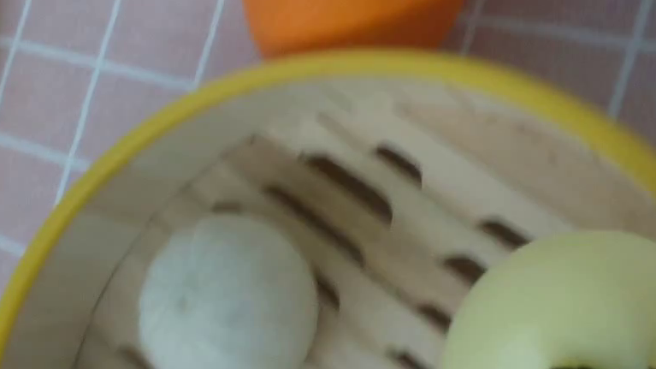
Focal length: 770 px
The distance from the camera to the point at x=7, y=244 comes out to 0.309 metres.
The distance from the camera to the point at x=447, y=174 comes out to 0.210 metres.
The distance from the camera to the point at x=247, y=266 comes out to 0.202 metres.
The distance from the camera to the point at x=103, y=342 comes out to 0.242 metres.
